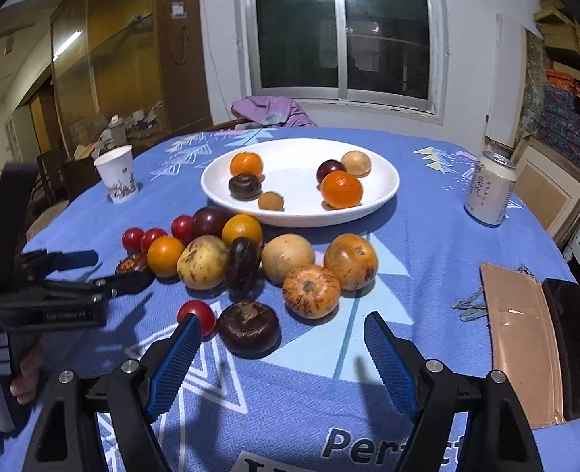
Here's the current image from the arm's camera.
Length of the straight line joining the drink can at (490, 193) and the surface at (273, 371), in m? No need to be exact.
About 0.32 meters.
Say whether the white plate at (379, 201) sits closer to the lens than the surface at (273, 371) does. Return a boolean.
False
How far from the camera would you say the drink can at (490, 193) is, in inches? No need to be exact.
About 9 inches.
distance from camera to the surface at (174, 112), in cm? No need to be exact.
About 109 centimeters.
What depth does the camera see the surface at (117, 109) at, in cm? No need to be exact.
About 129 centimeters.
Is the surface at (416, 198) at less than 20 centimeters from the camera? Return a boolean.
False
